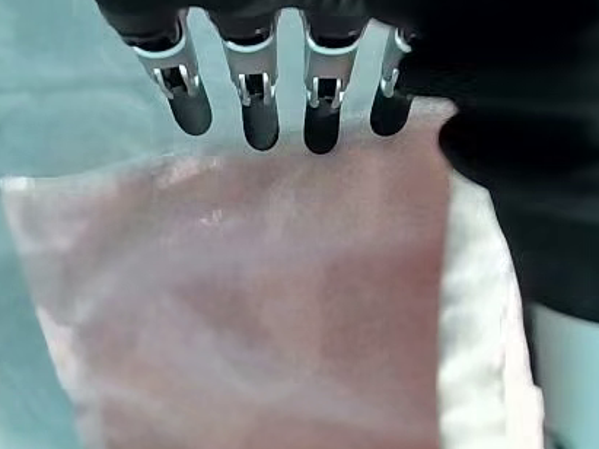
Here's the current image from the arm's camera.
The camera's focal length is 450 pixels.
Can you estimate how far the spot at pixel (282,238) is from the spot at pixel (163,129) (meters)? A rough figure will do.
0.11 meters

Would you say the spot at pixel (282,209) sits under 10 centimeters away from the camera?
no

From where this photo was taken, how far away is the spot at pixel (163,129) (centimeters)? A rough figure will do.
29 centimeters

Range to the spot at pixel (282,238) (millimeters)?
261 millimeters

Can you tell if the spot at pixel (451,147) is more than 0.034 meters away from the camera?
yes

